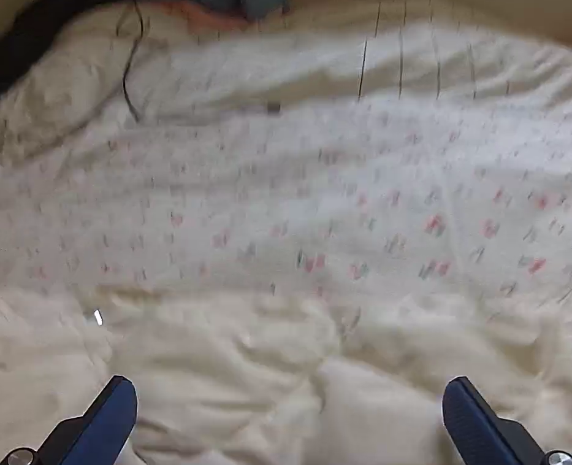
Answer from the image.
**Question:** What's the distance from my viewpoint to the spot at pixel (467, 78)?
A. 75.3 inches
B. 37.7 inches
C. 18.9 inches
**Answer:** C. 18.9 inches

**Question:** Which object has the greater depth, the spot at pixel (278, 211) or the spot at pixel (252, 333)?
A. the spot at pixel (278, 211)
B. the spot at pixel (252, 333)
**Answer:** A. the spot at pixel (278, 211)

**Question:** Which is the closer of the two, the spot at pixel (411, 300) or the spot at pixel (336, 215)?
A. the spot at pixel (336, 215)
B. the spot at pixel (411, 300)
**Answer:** B. the spot at pixel (411, 300)

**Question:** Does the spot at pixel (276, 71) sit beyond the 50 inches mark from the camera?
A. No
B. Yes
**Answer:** A. No

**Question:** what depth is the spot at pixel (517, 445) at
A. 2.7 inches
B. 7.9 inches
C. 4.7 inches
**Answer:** A. 2.7 inches

